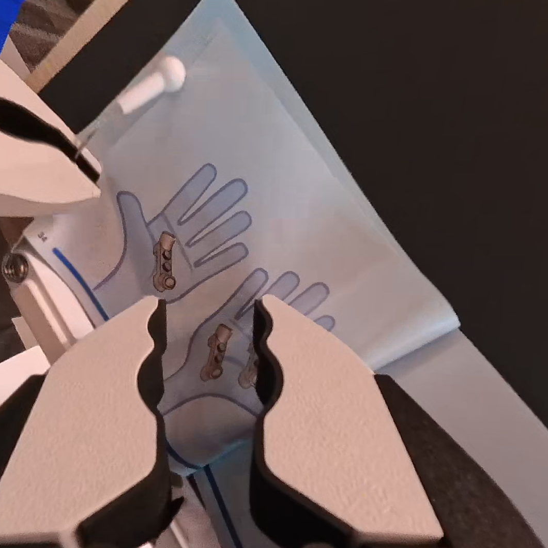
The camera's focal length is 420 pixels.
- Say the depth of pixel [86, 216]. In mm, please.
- That's 155 millimeters.
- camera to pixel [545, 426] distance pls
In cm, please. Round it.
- Depth: 13 centimeters.
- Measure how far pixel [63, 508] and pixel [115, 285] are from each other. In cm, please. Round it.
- approx 10 centimeters
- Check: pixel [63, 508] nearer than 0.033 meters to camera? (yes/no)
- no
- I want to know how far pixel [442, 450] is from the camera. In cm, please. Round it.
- Roughly 8 centimeters from the viewpoint.
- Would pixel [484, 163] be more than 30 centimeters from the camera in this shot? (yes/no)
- no
